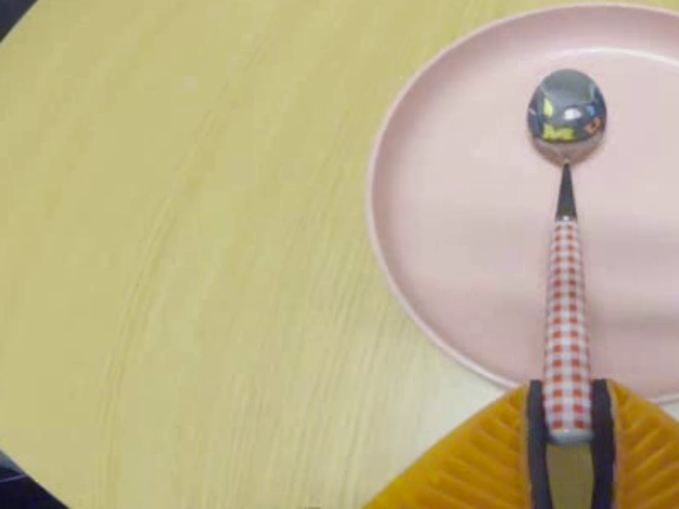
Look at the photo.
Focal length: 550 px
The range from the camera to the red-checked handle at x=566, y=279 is 16.9 cm.
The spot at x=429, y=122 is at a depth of 24.1 cm.
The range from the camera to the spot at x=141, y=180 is 31.1 cm.
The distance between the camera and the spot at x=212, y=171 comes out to 29.2 cm.
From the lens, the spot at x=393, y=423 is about 20.0 cm away.
